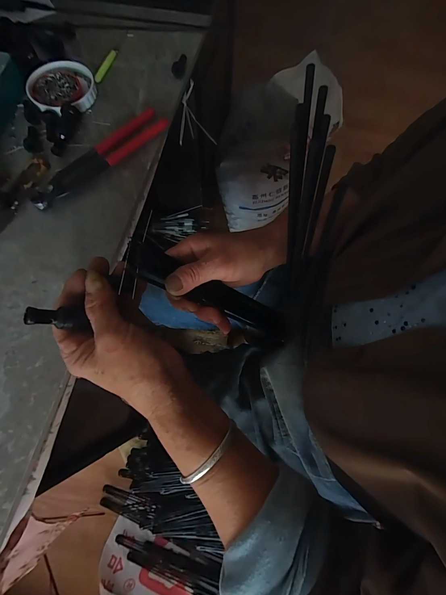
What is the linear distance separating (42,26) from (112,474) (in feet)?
3.892

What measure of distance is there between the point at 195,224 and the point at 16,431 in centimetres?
101.9

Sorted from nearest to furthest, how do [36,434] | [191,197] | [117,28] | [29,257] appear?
[36,434]
[29,257]
[117,28]
[191,197]

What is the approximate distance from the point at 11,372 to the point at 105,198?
22.0 cm

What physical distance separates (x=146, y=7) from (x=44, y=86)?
234mm

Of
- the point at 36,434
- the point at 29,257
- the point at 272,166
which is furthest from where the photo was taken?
the point at 272,166

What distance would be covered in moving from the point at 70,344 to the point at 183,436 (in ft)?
0.378

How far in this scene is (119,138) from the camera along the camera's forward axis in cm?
36.9

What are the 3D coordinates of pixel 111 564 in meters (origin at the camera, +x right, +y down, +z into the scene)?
(-0.350, 0.840, 0.875)

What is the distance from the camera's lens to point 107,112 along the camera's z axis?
0.391 m

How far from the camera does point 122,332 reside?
0.702ft

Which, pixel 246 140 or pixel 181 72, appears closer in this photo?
pixel 181 72

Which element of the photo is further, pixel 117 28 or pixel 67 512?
pixel 67 512

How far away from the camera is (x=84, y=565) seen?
34.64 inches

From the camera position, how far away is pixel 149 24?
0.460 meters

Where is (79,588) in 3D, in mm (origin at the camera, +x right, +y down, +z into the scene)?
(-445, 901, 860)

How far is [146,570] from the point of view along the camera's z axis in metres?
0.875

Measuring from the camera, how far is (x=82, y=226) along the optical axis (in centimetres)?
33.5

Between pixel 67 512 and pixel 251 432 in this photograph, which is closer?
pixel 251 432

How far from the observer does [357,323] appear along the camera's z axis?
241 millimetres

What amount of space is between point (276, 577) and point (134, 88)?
56.5 cm

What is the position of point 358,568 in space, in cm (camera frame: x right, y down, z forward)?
(8.6, 17.1, 17.6)

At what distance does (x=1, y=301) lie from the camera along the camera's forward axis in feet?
1.008
